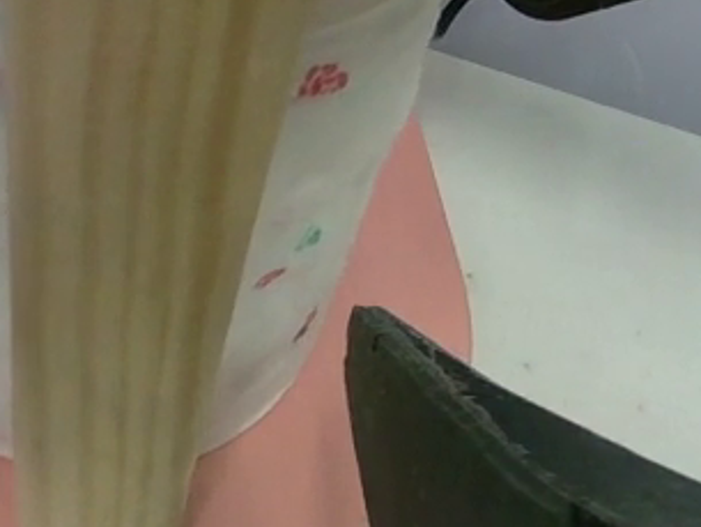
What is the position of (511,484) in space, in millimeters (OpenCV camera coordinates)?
(13, 18, 88)

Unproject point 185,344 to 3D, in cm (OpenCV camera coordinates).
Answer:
(-2.2, 1.0, 12.9)

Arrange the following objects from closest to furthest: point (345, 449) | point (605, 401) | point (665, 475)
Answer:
point (665, 475) < point (345, 449) < point (605, 401)

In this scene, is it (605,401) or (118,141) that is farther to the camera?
(605,401)

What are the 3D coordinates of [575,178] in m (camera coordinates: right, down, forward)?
(0.122, -0.049, 0.595)

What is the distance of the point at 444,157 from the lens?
0.58 meters

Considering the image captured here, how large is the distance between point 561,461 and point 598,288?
46.2cm

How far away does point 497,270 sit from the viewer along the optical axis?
534mm

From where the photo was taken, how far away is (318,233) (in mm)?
164

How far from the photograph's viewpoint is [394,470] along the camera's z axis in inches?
4.90

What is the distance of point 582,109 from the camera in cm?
64.0

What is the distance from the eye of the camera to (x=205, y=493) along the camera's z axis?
0.20 m

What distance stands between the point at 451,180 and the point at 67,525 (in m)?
0.43

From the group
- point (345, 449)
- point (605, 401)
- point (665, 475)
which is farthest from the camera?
point (605, 401)

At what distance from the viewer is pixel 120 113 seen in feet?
0.32

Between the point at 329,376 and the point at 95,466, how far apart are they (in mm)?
84

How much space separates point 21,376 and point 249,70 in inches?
2.47

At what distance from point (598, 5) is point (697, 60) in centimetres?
21.8

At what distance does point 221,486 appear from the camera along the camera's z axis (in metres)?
0.20

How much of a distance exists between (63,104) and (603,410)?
428 mm

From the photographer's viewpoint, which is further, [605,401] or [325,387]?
[605,401]

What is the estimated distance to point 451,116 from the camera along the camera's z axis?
60.5 centimetres
